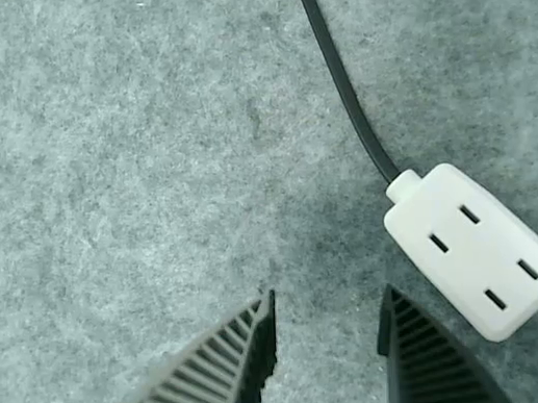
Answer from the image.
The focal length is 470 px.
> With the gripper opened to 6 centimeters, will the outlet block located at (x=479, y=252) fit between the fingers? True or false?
True
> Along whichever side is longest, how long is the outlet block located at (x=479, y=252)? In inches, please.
2.2 inches
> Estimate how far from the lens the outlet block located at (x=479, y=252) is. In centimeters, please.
13.1 centimeters
